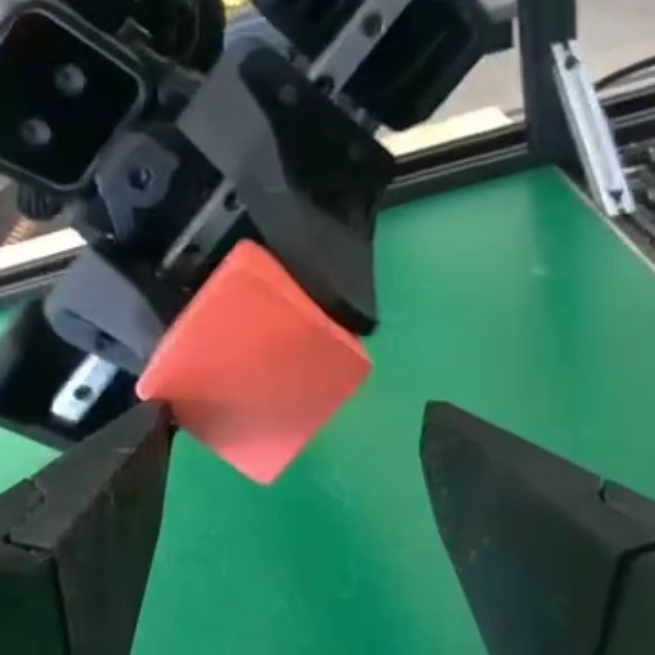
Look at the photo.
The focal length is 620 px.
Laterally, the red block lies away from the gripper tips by 0.7 cm left.
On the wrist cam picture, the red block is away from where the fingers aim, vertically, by 0.8 cm up.
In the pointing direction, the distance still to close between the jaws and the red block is 0.7 cm.
